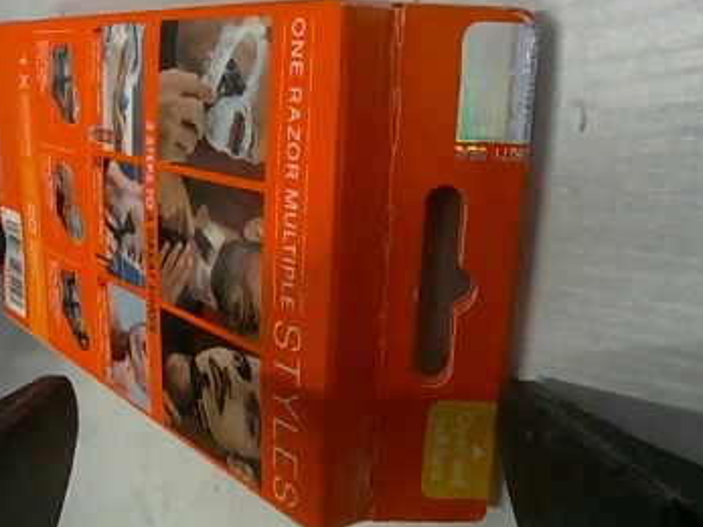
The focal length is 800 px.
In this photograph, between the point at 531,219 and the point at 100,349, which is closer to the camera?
the point at 531,219

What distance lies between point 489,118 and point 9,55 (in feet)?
0.530

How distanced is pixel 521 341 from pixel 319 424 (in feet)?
0.133

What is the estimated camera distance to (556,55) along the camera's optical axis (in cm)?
13.8

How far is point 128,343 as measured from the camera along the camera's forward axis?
0.194 metres

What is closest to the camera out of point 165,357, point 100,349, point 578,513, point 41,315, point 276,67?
point 578,513

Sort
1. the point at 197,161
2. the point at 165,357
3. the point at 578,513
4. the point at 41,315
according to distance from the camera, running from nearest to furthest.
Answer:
1. the point at 578,513
2. the point at 197,161
3. the point at 165,357
4. the point at 41,315

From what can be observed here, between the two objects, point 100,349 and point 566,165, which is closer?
point 566,165

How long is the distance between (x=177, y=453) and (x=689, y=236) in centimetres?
17.0

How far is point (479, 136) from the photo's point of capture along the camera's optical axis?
0.443 ft

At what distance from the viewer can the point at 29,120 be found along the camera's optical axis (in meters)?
0.224

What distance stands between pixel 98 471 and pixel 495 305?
0.199m

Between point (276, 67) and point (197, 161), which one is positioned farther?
point (197, 161)

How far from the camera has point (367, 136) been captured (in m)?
0.133

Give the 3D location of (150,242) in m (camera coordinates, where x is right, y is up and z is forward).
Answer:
(-0.045, 0.005, 0.178)

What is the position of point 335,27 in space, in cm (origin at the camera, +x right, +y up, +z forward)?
(-0.3, 3.7, 12.7)

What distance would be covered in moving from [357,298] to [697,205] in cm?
5.5

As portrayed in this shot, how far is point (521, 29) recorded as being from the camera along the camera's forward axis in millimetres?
132

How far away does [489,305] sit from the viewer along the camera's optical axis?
142mm

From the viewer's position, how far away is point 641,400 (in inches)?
5.32

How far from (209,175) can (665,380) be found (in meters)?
0.090

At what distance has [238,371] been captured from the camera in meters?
0.158

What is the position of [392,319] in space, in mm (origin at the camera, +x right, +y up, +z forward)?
(7, -10, 142)
